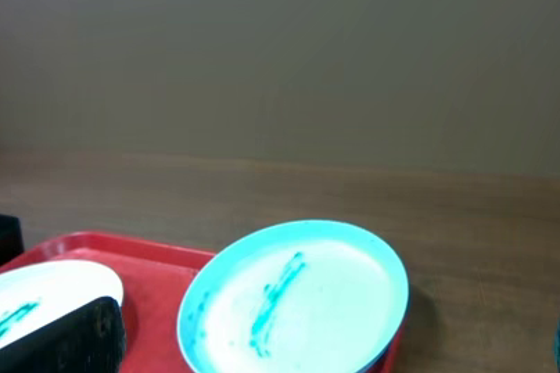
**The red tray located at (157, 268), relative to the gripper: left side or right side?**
Left.

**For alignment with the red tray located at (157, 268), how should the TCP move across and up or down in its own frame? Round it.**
Left: 19 centimetres and down: 22 centimetres.

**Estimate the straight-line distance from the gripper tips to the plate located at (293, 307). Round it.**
About 29 centimetres.

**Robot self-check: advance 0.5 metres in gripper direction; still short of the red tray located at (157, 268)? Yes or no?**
No.

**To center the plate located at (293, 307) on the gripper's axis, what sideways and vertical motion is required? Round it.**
Left: 4 centimetres and down: 20 centimetres.

